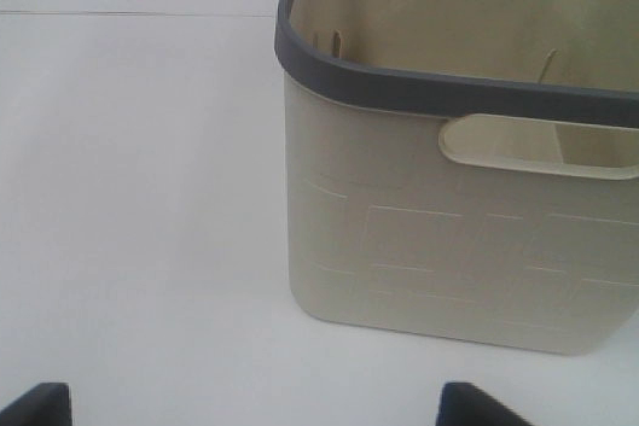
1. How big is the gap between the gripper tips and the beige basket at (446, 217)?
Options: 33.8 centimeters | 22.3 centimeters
22.3 centimeters
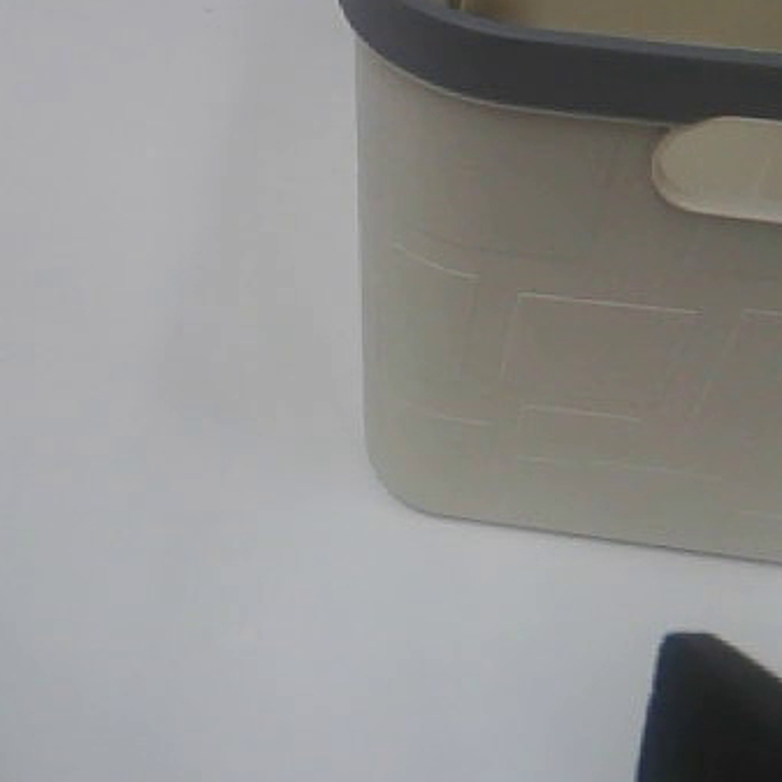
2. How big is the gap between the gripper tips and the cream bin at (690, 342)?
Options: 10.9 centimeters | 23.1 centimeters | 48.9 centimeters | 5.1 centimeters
23.1 centimeters
